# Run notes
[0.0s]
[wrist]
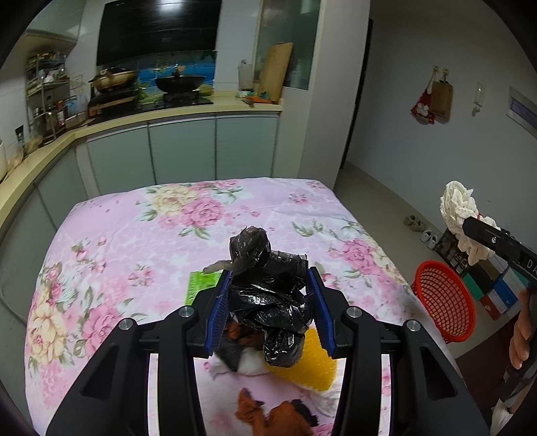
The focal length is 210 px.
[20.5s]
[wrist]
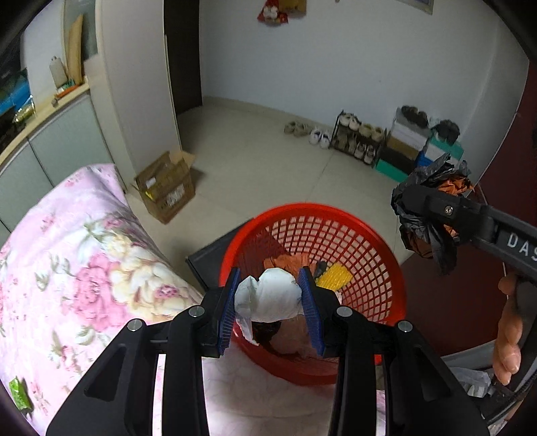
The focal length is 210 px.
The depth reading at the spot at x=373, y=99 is 126 centimeters.
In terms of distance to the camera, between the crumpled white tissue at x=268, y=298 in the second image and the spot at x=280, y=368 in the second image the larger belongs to the spot at x=280, y=368 in the second image.
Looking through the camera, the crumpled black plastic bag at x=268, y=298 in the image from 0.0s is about 10 centimeters away.
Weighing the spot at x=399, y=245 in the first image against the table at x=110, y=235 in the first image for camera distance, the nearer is the table at x=110, y=235 in the first image.
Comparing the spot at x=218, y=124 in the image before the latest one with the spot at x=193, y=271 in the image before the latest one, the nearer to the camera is the spot at x=193, y=271 in the image before the latest one.
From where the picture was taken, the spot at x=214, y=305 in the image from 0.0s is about 8 centimeters away.
